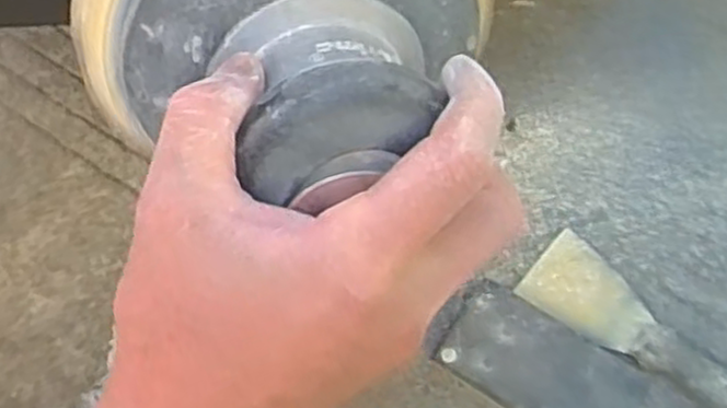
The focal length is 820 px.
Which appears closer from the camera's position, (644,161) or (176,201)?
(176,201)

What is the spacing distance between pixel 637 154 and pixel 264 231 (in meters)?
0.49

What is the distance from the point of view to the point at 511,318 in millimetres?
555

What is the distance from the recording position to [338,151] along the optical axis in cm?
22.6

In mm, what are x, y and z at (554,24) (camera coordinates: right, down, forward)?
(160, -150, 683)

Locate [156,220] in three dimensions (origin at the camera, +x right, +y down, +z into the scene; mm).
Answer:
(-55, 4, 217)

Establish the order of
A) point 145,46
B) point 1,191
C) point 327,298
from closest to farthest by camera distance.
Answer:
point 327,298
point 145,46
point 1,191

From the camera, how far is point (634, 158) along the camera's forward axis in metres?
0.64

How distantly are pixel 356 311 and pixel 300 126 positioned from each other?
0.05m

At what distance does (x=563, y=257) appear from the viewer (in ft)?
1.96

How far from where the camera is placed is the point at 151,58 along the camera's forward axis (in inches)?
10.35

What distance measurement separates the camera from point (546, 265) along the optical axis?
0.60 metres

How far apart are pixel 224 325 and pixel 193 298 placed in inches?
0.43

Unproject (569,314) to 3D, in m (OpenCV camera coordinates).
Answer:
(0.145, 0.078, 0.579)

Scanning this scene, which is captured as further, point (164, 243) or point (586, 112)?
point (586, 112)

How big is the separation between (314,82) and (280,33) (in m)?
0.04

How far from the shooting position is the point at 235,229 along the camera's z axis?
218 mm

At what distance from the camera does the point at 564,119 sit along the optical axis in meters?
0.65

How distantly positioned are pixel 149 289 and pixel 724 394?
1.463 ft

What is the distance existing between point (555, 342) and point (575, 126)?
0.18 metres

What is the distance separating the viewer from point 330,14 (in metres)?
0.25

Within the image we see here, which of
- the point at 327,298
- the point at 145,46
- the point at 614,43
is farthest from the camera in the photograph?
the point at 614,43

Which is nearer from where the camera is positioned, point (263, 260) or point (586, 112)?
point (263, 260)
